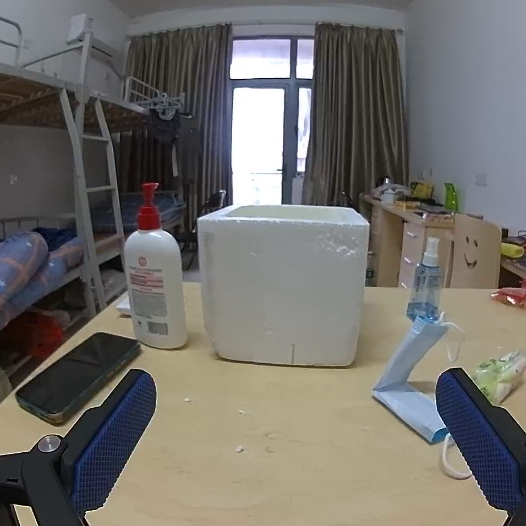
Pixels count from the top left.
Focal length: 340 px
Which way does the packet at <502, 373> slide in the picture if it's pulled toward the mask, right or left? left
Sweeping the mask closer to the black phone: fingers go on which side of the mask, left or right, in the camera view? right
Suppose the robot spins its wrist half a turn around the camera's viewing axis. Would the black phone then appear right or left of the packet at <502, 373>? right
